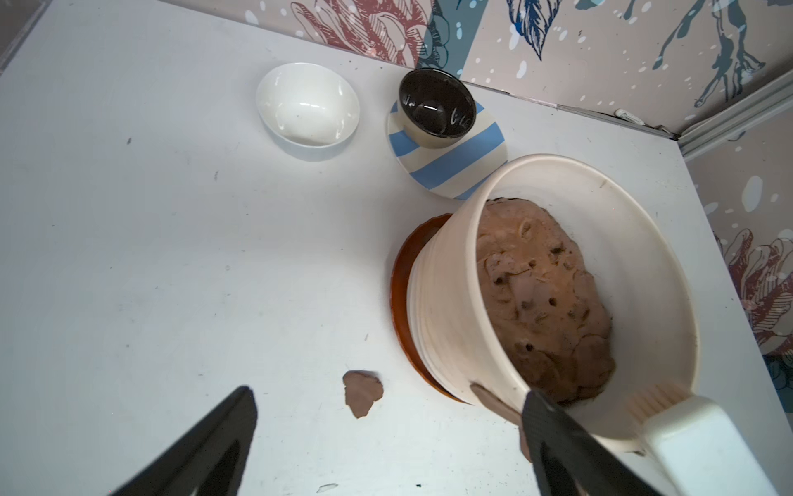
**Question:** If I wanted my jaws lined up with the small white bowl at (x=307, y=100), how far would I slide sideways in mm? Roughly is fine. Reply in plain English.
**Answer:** For the fingers to line up with the small white bowl at (x=307, y=100), the hand should shift 111 mm left.

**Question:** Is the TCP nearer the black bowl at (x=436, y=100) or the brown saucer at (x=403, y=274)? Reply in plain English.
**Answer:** Checking the black bowl at (x=436, y=100) against the brown saucer, the one nearer my gripper is the brown saucer.

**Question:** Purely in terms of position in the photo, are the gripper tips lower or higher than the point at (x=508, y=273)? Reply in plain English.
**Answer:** In the photo, the gripper tips appear lower than the point at (x=508, y=273).

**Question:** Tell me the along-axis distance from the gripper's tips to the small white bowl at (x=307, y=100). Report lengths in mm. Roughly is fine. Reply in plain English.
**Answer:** For the fingertips to be even with the small white bowl at (x=307, y=100), the arm must advance 344 mm.

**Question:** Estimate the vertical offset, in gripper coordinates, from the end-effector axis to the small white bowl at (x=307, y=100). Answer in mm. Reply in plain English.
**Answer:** In gripper coordinates, the vertical correction needed to align with the small white bowl at (x=307, y=100) is 78 mm up.

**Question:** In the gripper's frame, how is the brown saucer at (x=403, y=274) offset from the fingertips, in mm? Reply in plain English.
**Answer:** In gripper coordinates, the offset from the fingertips to the brown saucer at (x=403, y=274) is 14 mm right, 95 mm down and 220 mm forward.

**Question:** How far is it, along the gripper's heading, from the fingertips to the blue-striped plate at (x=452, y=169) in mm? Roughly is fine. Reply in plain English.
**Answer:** Looking down the gripper's axis, the fingertips are behind the blue-striped plate by 364 mm.

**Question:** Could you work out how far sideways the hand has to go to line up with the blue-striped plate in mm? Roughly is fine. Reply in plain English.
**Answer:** With respect to the gripper tips, the lateral displacement of the blue-striped plate is 94 mm right.

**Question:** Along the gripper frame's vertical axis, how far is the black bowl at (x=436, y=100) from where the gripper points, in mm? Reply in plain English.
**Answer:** The TCP, moving up or down in the gripper's own frame to center on the black bowl at (x=436, y=100), needs to go 77 mm up.

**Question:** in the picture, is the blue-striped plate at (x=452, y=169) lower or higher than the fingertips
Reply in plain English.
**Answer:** The blue-striped plate at (x=452, y=169) is higher in the picture.

